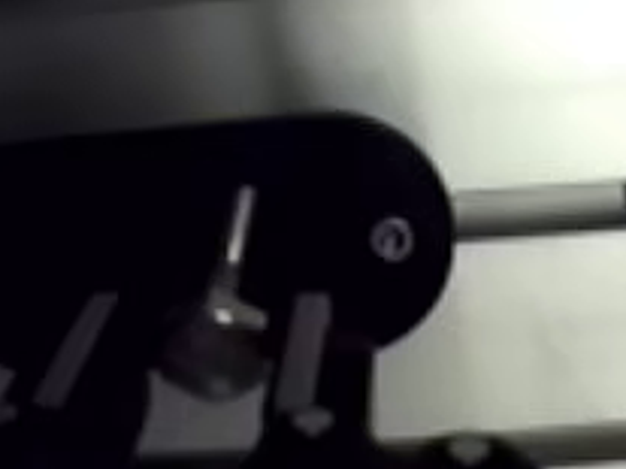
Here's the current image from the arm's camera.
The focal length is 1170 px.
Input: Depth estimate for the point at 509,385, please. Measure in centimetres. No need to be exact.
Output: 23 centimeters
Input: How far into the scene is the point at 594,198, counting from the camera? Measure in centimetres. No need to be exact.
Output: 22 centimeters
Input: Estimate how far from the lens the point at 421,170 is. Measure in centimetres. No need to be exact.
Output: 21 centimeters
